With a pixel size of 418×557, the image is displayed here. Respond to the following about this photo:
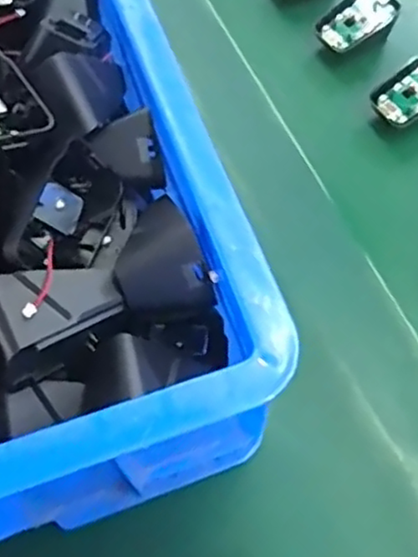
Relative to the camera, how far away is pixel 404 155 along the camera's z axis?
511 mm

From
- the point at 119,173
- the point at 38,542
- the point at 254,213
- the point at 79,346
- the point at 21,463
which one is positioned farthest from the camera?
the point at 254,213

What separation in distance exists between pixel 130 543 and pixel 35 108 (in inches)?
10.36

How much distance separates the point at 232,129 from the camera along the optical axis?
0.514 m

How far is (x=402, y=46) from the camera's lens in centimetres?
53.6

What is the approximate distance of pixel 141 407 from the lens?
0.254 metres

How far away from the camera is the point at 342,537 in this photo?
1.277 ft

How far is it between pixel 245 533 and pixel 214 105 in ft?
1.034

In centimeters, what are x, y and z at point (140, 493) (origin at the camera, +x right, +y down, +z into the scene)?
(-3.5, 11.3, 36.1)

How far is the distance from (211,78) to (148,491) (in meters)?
0.321

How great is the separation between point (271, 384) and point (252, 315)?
0.030 meters

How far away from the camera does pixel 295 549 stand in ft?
1.303

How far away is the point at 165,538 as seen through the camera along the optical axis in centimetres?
41.5

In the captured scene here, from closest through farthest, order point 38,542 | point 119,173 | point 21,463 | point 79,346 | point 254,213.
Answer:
point 21,463 → point 79,346 → point 119,173 → point 38,542 → point 254,213

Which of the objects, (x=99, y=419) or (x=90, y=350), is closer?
(x=99, y=419)

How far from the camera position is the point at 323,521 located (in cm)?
39.7

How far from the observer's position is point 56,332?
0.287 metres

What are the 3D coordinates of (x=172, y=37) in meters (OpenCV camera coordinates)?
(-0.031, -0.202, 0.532)

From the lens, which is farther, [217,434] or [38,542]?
[38,542]

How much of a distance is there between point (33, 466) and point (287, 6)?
46.4 centimetres

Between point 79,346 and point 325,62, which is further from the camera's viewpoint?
point 325,62

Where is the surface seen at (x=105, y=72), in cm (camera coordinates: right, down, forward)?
(-5.6, -11.3, 35.3)
